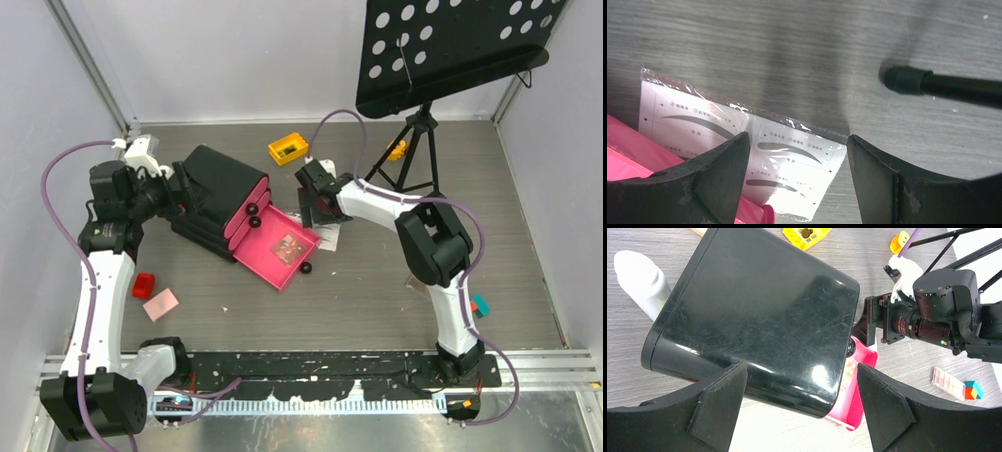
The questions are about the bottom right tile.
(1) How far do I need to slide sideways to line up with the white bottle at [640, 279] in mm? Tell me briefly.
Solution: Something like 174 millimetres left.
(2) would 300 millimetres of forward travel leave the gripper short of the white bottle at [640, 279]
Solution: no
